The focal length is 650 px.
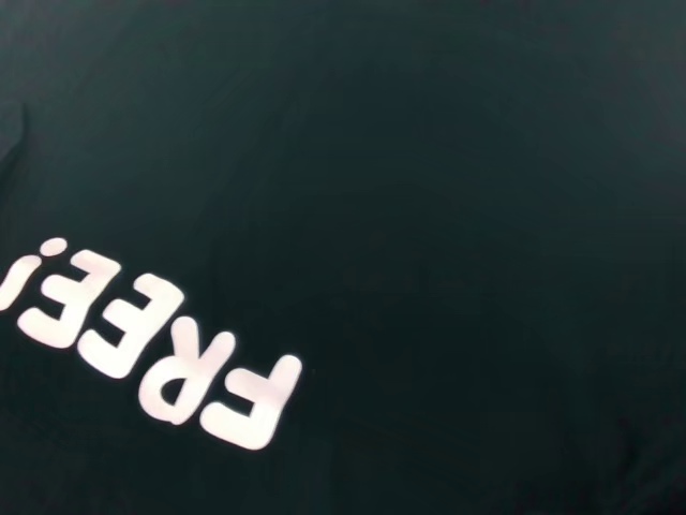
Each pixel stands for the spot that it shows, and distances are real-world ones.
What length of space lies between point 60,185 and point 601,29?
1.075 feet

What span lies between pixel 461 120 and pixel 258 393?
7.29 inches

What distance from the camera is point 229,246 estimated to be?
0.342 m

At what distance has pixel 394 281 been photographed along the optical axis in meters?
0.318

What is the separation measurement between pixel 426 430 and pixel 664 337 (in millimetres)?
112

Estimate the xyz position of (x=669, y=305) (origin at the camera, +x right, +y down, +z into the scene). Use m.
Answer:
(0.143, 0.021, 0.293)

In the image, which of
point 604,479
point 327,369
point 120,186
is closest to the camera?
point 604,479

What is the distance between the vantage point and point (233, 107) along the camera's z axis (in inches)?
15.47

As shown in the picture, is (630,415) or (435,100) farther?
(435,100)

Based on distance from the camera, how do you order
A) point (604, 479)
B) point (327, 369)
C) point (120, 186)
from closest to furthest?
point (604, 479)
point (327, 369)
point (120, 186)

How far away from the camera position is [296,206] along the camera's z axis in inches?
13.76

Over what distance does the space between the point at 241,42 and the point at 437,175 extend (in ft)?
0.550

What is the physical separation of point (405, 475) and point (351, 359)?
57 mm

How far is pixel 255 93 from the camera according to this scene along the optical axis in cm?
39.6

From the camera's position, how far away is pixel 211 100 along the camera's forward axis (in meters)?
0.398

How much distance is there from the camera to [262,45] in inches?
16.39

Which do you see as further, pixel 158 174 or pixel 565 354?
pixel 158 174

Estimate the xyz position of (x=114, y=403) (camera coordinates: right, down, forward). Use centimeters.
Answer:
(-11.0, 6.8, 30.6)

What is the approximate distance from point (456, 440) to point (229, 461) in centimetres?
9.8

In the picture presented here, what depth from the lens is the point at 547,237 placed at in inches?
12.55

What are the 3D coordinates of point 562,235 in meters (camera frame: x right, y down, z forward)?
(0.104, -0.012, 0.318)

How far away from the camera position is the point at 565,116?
1.162 ft
